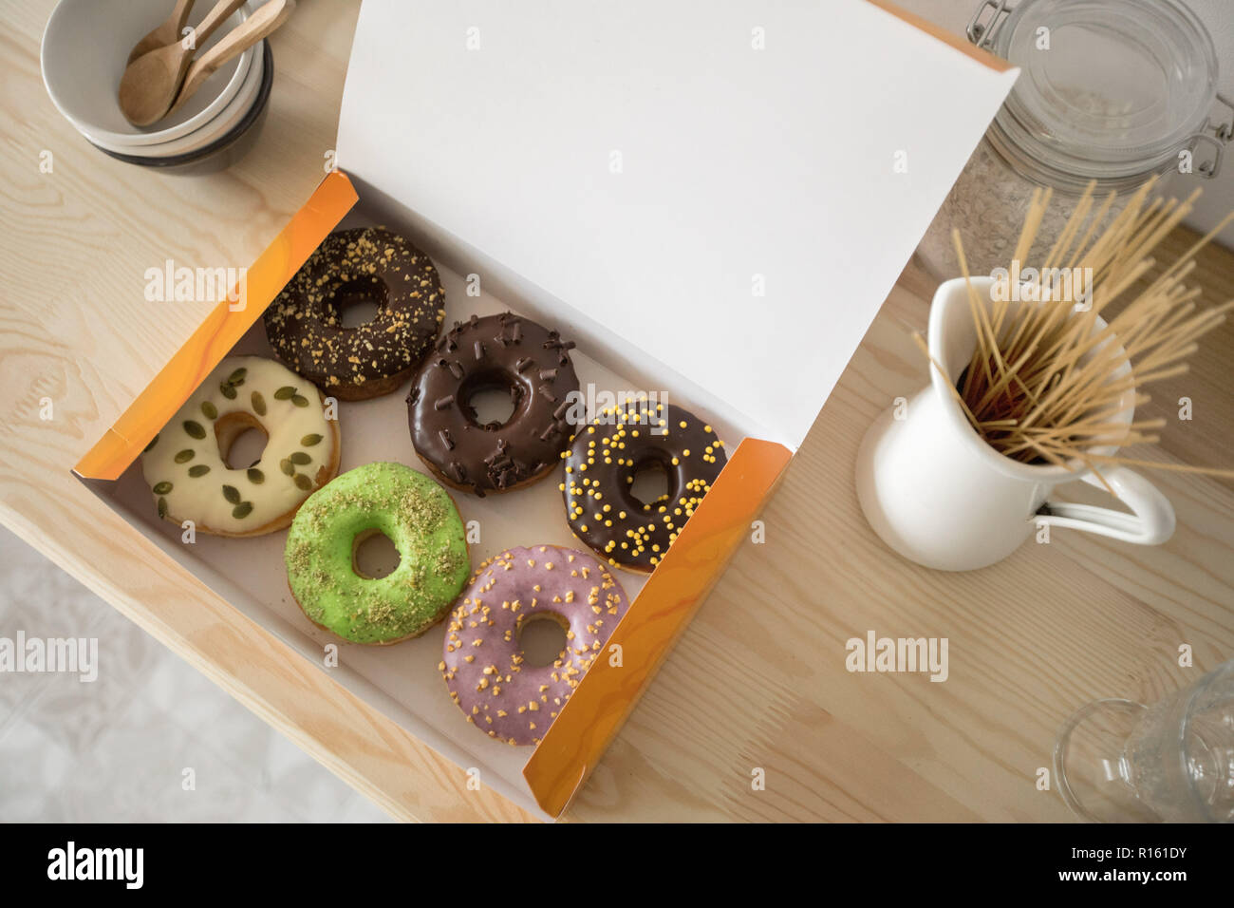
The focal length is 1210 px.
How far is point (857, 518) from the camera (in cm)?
56.6
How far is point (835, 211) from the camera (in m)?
0.498
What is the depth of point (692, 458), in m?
0.579
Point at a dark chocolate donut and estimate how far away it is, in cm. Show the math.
Pixel: (371, 340)
Edges: (294, 369), (424, 255)
Apparent size = √((424 − 294)² + (369 − 255)²) = 173 px
Real size ≈ 8.6 cm
Distance = focal length × real size ÷ apparent size = 1210 × 8.6 ÷ 173 = 60.2 cm
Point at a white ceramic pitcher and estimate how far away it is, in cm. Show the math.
Pixel: (978, 481)
Edges: (874, 424), (1165, 540)
Apparent size = √((1165 − 874)² + (540 − 424)²) = 313 px
Real size ≈ 12.6 cm
Distance = focal length × real size ÷ apparent size = 1210 × 12.6 ÷ 313 = 48.7 cm
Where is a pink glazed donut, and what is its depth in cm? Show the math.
Pixel: (496, 636)
Edges: (474, 723), (583, 553)
Apparent size = √((583 − 474)² + (723 − 553)²) = 202 px
Real size ≈ 9.4 cm
Distance = focal length × real size ÷ apparent size = 1210 × 9.4 ÷ 202 = 56.3 cm
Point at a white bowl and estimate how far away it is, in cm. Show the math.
Pixel: (206, 128)
Edges: (120, 153), (260, 86)
Apparent size = √((260 − 120)² + (153 − 86)²) = 155 px
Real size ≈ 7.4 cm
Distance = focal length × real size ÷ apparent size = 1210 × 7.4 ÷ 155 = 57.8 cm
